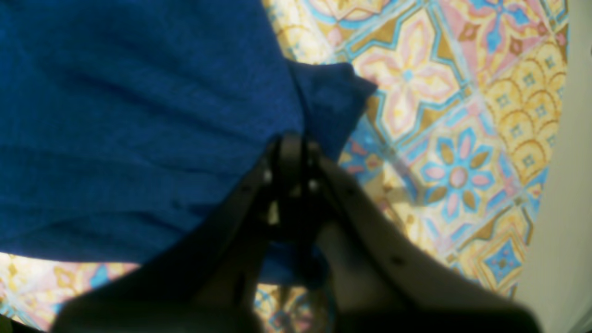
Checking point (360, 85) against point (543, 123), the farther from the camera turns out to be point (543, 123).
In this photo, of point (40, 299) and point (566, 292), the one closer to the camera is point (40, 299).
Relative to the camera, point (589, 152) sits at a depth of 0.227 m.
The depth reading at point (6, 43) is 0.131 m.
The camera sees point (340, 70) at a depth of 0.173 m.
